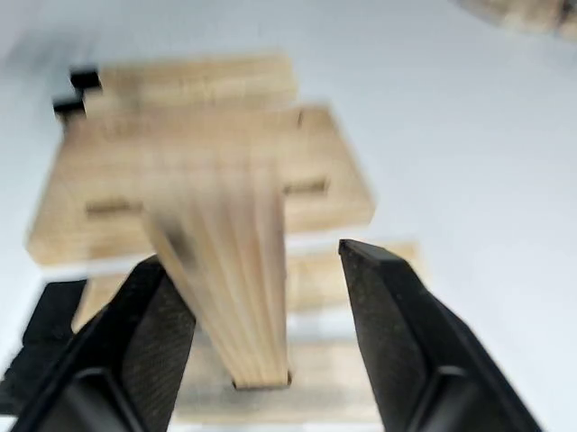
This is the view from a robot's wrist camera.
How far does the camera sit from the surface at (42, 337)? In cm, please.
approximately 14.7 cm

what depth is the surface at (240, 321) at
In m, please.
approximately 0.082 m

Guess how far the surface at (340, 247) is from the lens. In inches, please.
approximately 3.7 in

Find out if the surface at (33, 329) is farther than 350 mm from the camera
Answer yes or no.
no

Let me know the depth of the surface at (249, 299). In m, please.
approximately 0.076 m

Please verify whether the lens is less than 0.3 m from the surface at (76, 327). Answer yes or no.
yes

